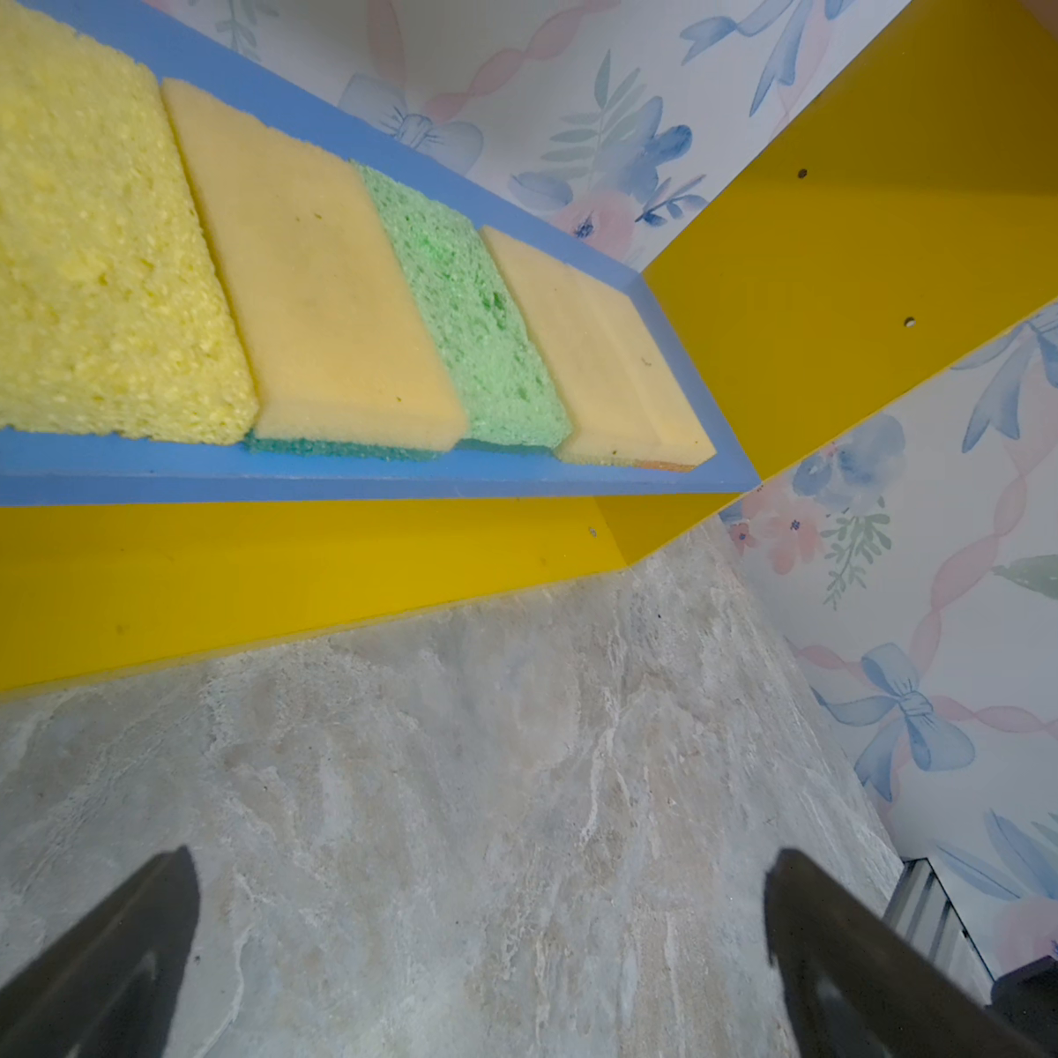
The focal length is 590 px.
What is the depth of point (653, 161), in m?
0.655
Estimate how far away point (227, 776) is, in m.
0.255
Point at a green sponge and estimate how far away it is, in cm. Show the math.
Position in the image: (466, 302)
Edges: (420, 193), (526, 447)
Span in pixels = √((526 − 420)² + (447 − 193)²) = 275 px
Physical span ≈ 11.7 cm
Distance = focal length × physical span / span in pixels = 590 × 11.7 / 275 = 25.1 cm
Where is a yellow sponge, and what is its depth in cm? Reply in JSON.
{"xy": [19, 295], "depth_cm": 12.2}
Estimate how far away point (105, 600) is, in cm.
24.5
